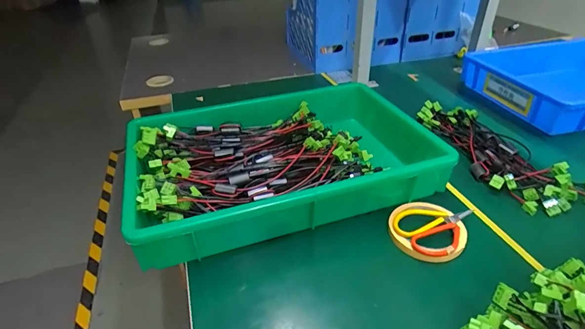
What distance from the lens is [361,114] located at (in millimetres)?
721

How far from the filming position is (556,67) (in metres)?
0.964

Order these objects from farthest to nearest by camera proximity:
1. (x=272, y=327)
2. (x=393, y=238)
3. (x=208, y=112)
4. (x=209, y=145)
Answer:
(x=208, y=112) → (x=209, y=145) → (x=393, y=238) → (x=272, y=327)

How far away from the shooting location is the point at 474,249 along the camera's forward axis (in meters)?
0.448

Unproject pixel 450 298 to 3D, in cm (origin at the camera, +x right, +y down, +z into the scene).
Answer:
(17.7, 15.1, 40.4)

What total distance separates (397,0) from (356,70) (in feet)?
0.815

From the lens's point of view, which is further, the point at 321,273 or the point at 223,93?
the point at 223,93

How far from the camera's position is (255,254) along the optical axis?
45.9 cm

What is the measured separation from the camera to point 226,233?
1.409 ft

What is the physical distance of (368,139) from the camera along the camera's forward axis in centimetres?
72.6

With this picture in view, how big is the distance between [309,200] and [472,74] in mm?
631

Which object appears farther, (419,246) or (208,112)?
(208,112)

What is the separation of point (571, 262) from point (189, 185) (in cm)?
45.1

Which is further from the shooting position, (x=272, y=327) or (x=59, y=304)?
(x=59, y=304)

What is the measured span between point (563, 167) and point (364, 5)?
486 millimetres

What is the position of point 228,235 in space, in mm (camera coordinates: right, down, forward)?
(-78, 86, 434)

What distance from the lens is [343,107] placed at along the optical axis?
0.733m

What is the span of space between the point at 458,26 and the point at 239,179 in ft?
2.888

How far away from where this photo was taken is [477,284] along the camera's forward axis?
414 mm

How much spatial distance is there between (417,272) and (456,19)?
86.5 centimetres

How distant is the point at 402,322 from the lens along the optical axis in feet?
1.238

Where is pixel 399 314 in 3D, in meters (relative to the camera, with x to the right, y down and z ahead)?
(0.114, 0.160, 0.384)

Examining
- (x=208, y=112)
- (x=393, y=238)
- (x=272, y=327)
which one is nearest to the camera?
(x=272, y=327)
